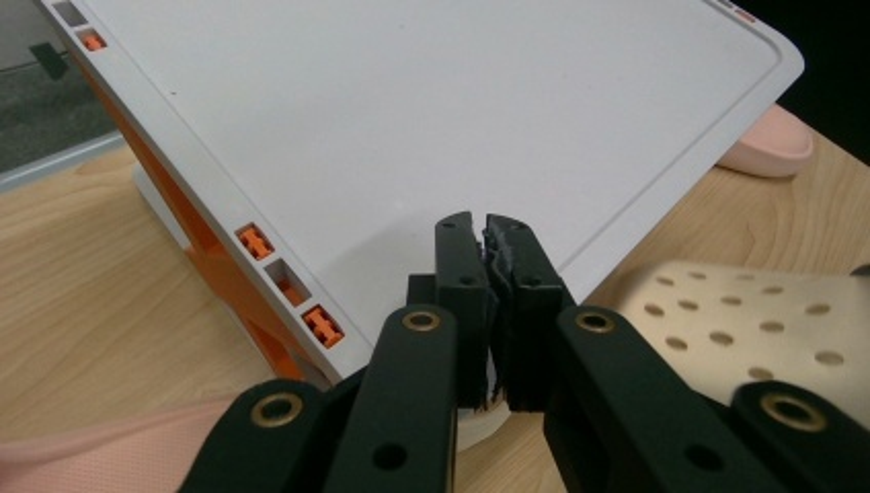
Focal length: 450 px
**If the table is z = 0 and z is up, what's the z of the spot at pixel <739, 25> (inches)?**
6.7

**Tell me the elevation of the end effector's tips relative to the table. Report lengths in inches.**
6.8

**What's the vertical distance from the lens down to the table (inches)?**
10.5

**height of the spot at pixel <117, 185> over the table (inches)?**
0.0

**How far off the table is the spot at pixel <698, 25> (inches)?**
6.7

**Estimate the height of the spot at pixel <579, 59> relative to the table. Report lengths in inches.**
6.7

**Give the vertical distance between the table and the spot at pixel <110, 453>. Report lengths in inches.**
0.0

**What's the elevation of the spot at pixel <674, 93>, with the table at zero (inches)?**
6.7

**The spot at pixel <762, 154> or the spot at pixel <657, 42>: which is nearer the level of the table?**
spot at pixel <762, 154>

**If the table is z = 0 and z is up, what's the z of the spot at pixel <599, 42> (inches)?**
6.7

